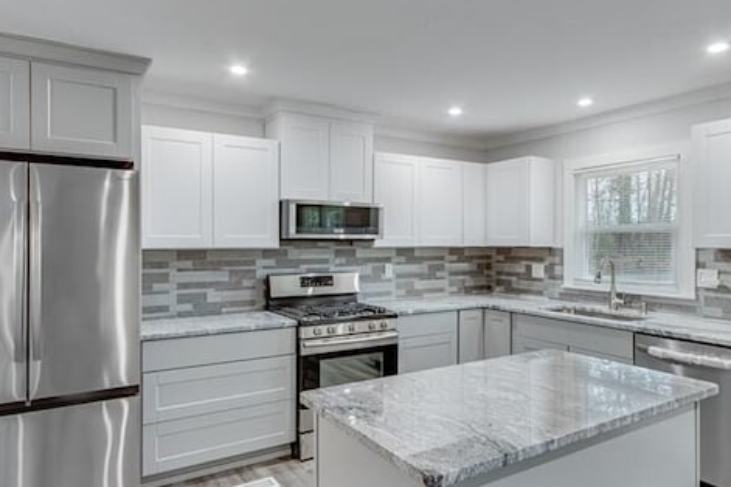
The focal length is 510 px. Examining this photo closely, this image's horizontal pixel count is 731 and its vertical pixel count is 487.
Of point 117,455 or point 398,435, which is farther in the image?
point 117,455

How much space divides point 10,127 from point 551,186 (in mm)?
3921

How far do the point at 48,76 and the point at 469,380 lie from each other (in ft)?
7.95

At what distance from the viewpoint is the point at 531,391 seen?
5.83ft

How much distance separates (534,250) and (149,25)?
3.65 metres

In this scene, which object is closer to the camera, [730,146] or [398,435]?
[398,435]

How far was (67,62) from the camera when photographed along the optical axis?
2.55 meters

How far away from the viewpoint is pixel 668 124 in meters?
3.64

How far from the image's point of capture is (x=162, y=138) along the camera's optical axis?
10.7 ft

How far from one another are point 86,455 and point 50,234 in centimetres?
109

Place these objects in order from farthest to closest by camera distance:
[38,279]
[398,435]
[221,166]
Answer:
[221,166] > [38,279] > [398,435]

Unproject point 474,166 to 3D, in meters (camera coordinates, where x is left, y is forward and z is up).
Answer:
(-1.03, 4.73, 0.72)

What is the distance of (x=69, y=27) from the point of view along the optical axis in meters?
2.38

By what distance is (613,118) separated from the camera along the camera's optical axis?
13.0ft

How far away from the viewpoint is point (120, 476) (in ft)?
8.49

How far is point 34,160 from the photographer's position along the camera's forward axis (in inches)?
99.2

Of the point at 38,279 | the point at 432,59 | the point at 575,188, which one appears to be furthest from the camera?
the point at 575,188

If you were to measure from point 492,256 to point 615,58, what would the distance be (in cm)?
270

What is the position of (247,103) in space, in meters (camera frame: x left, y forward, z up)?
(0.86, 3.75, 1.03)

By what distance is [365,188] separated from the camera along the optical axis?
160 inches

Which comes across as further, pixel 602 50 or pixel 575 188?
pixel 575 188

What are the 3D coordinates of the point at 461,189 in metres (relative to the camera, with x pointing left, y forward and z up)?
(-0.89, 4.65, 0.49)

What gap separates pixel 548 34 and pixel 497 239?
2.42 metres
